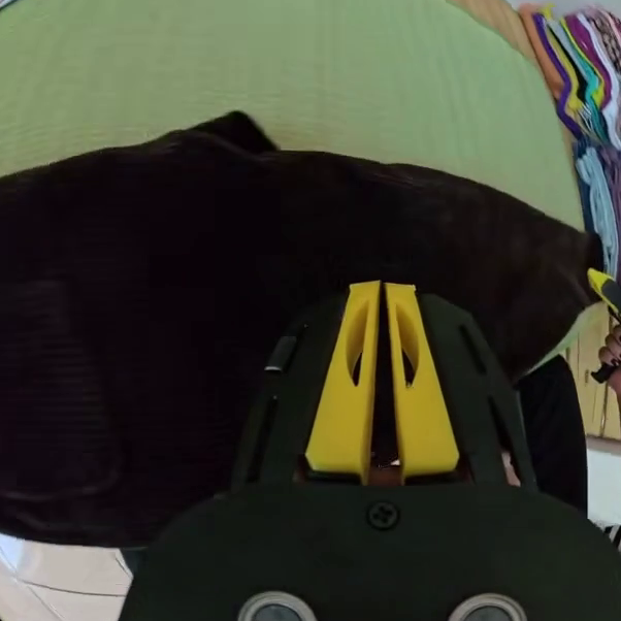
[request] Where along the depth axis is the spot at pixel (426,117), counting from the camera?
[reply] About 0.317 metres from the camera.
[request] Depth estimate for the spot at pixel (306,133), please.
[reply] 0.262 metres from the camera.
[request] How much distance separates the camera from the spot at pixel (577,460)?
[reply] 0.334 metres or so.
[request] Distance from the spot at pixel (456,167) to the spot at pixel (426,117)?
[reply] approx 0.083 metres
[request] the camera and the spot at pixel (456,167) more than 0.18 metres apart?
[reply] yes
